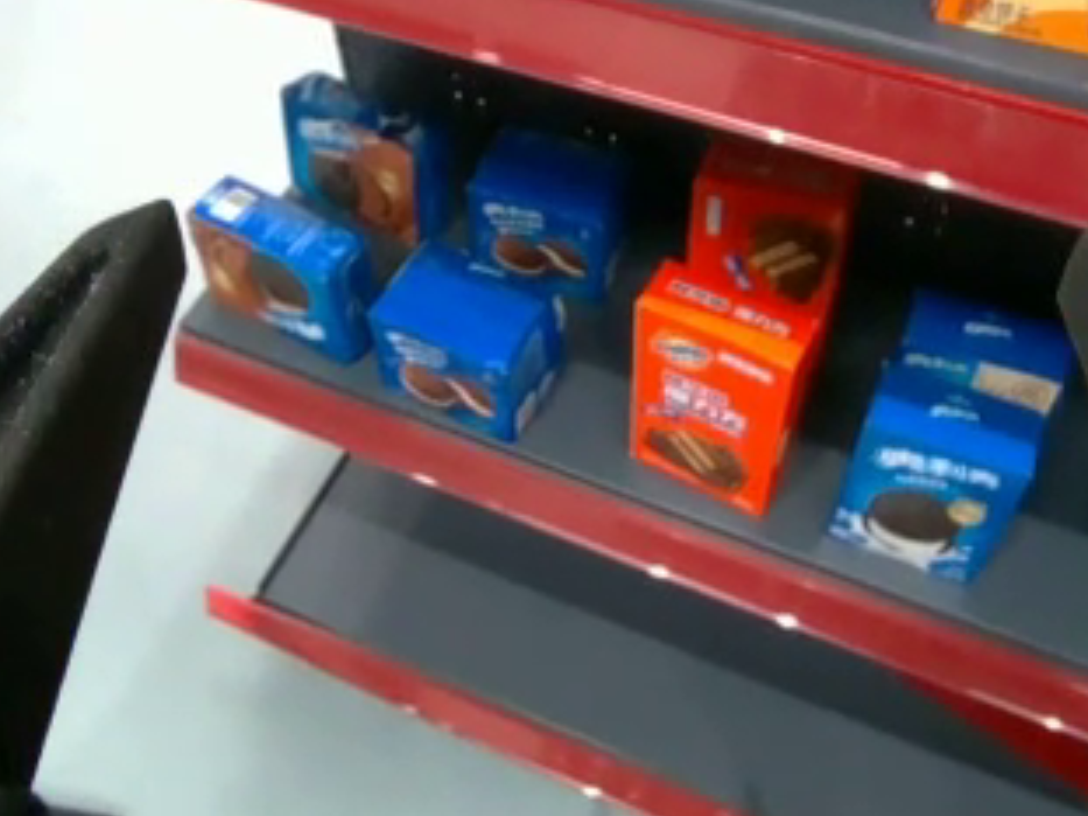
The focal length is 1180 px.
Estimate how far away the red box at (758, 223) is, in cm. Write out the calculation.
Actual size: about 10.2 cm
Opposite edges: (692, 207), (845, 245)
Size in the image = sqrt((845 - 692)^2 + (245 - 207)^2) = 158 px
Depth = focal length * actual size / size in the image = 1180 * 10.2 / 158 = 76.2 cm
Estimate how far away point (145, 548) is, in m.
1.324
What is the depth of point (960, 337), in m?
0.723
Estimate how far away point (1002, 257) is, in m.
0.822
